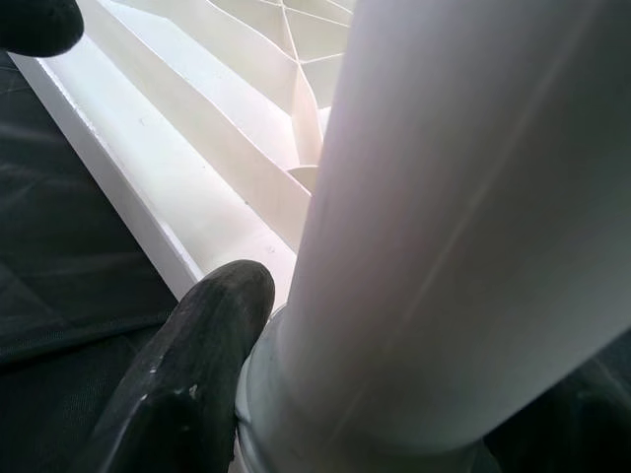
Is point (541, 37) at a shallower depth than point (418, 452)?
yes
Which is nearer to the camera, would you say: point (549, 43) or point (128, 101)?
point (549, 43)
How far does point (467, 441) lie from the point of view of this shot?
0.063 metres
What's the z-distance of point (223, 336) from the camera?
0.065 metres
